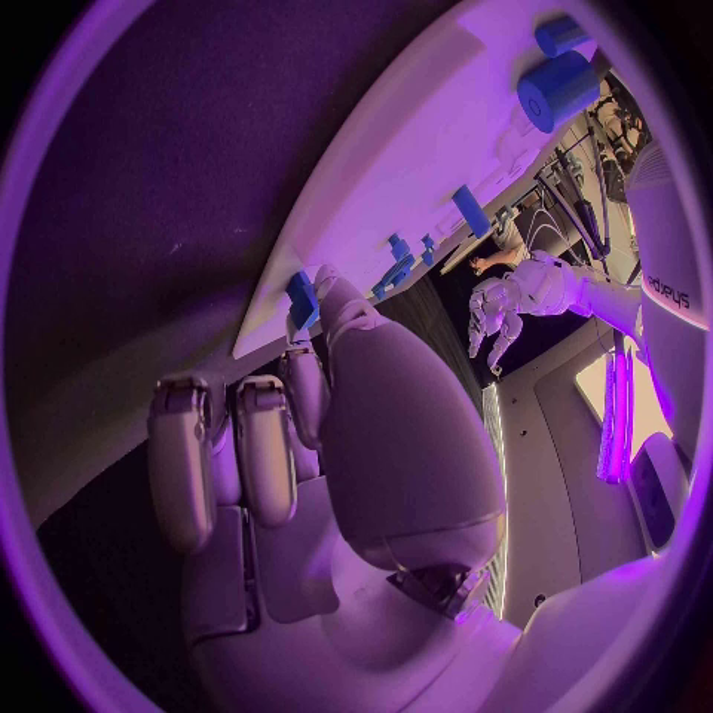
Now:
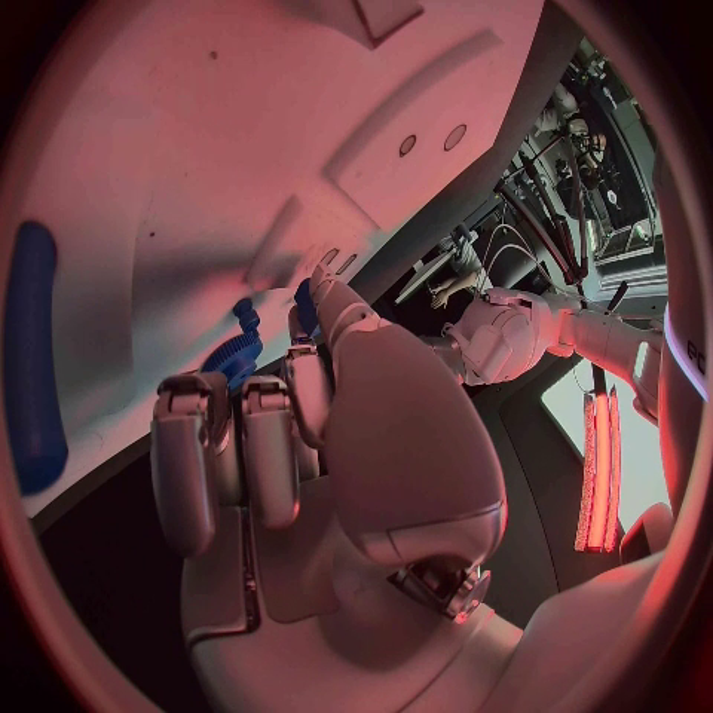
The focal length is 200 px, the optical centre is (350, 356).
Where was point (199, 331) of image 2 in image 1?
[411, 243]
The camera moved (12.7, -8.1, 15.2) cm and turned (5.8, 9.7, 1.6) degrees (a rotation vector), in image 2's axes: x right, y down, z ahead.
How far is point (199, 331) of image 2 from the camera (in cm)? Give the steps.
Match in image 1: (411, 243)
Lens distortion: too large to triangulate
Estimated depth ≈ 10.3 cm
